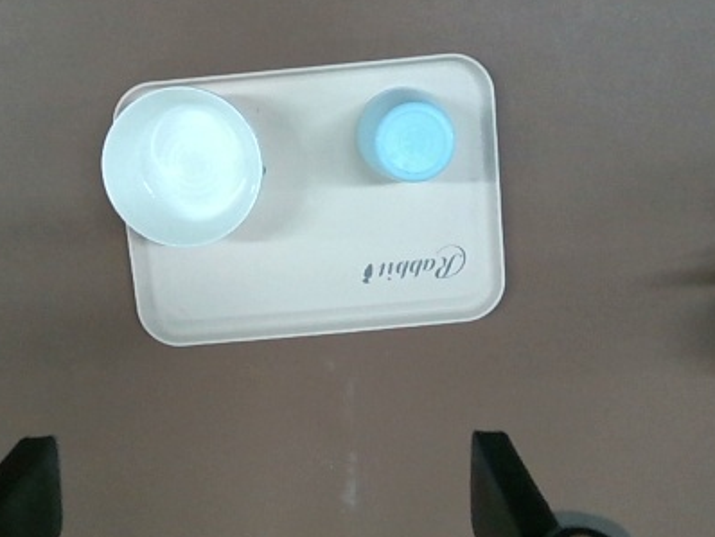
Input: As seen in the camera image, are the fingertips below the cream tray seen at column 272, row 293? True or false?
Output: True.
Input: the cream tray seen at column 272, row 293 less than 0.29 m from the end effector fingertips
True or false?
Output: False.
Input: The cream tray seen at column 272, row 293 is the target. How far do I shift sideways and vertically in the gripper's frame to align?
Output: Left by 0.025 m and down by 0.067 m.
